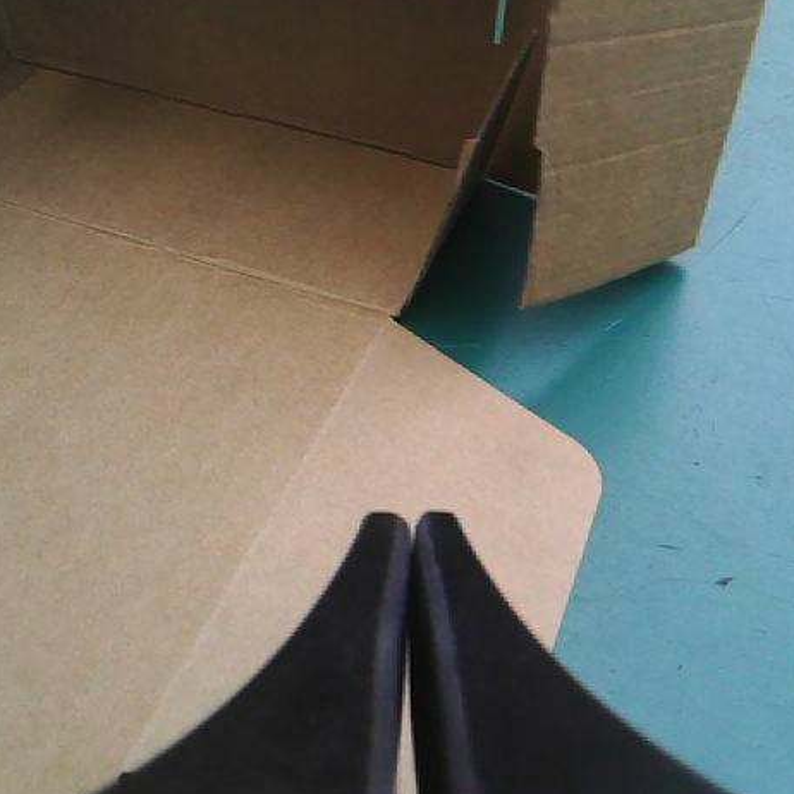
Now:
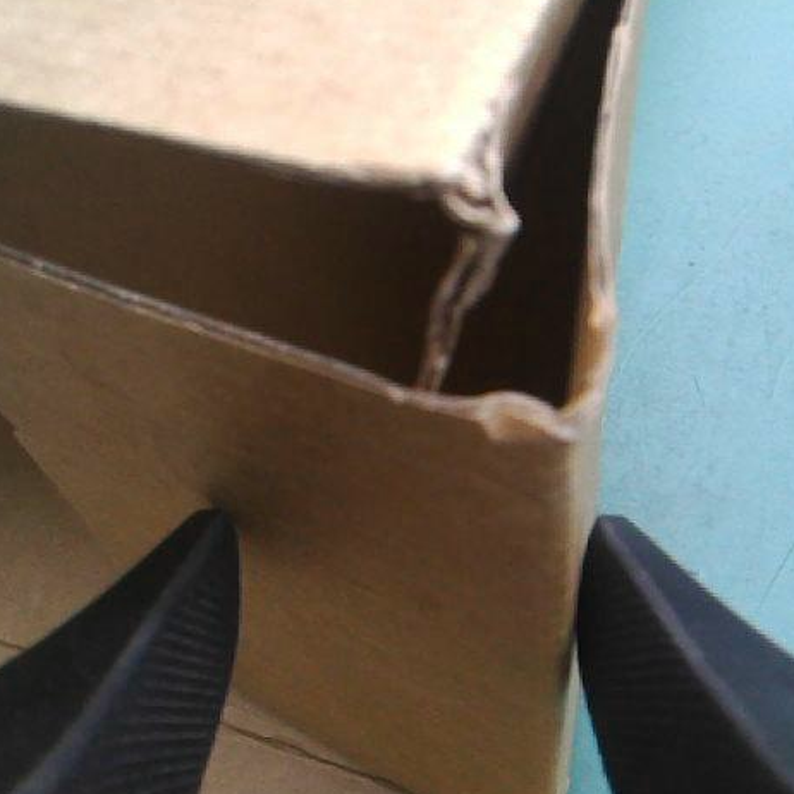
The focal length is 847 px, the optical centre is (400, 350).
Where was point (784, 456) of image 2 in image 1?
[730, 187]
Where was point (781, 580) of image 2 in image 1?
[717, 247]
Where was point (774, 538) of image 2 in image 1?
[716, 227]
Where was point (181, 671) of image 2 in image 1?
on the gripper
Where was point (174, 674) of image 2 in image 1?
on the gripper
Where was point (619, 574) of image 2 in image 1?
on the gripper
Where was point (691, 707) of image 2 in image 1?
on the gripper
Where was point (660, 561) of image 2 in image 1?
on the gripper
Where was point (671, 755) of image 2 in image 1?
on the gripper
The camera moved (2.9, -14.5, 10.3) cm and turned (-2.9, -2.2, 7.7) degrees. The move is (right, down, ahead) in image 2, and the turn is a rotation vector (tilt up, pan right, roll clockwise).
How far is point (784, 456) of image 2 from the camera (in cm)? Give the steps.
Same point in image 1: (730, 187)
Lens distortion: small
Corrected for the turn = (730, 187) rotated by (2.9, 2.2, -7.7) degrees = (744, 93)
Parallax in y = 93 - 456 = -363 px
Pixels from centre = 93 - 350 = -257 px
Depth = (focal length * move down - pixels from centre * move ahead) / parallax = (847 * (-14.5) - (-257) * 10.3) / (-363) = (-12281.5 - (-2647.1)) / (-363) = -9634.4 / (-363) = 26.5 cm
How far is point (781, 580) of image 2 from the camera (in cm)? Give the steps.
Same point in image 1: (717, 247)
Lens distortion: small
Corrected for the turn = (717, 247) rotated by (2.9, 2.2, -7.7) degrees = (737, 156)
Parallax in y = 156 - 580 = -424 px
Pixels from centre = 156 - 350 = -194 px
Depth = (focal length * move down - pixels from centre * move ahead) / parallax = (847 * (-14.5) - (-194) * 10.3) / (-424) = (-12281.5 - (-1998.2)) / (-424) = -10283.3 / (-424) = 24.3 cm
